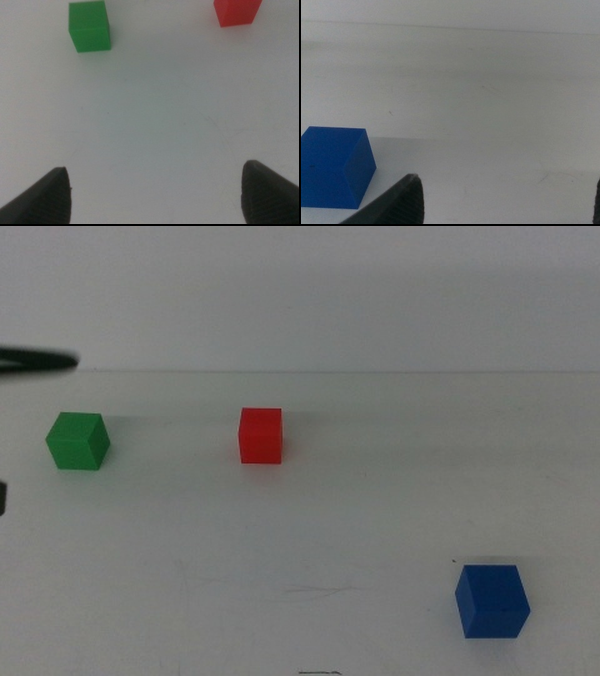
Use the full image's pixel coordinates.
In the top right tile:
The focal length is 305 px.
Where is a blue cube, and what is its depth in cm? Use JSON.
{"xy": [328, 168], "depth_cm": 23.9}
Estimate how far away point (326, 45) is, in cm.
52.3
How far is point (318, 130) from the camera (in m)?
0.273
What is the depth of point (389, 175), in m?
0.302
